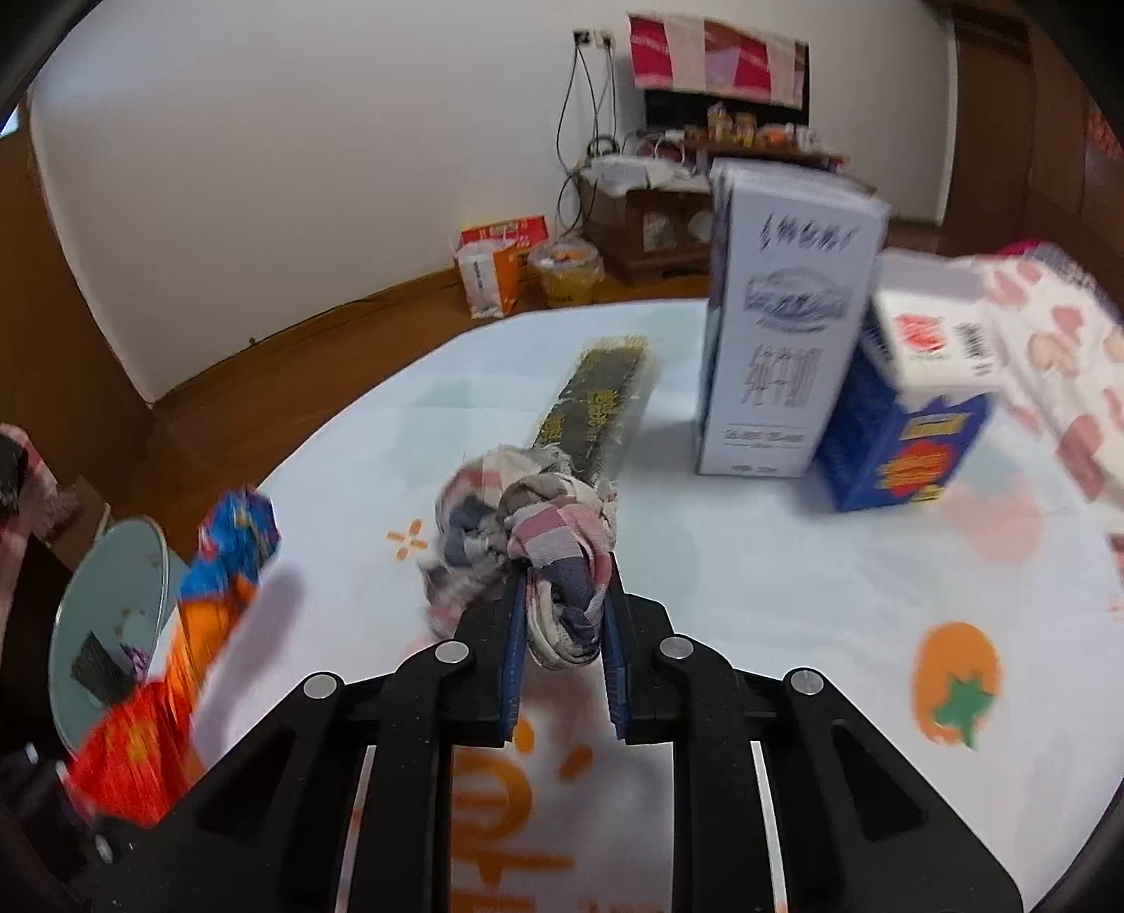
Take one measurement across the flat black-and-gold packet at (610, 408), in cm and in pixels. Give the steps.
Real size ≈ 4.4 cm
Endpoints: (562, 388), (638, 420)
Apparent size = √((638 - 562)² + (420 - 388)²) = 82 px
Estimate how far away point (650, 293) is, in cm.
149.1
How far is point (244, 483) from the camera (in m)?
1.155
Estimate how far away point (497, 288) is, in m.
1.446
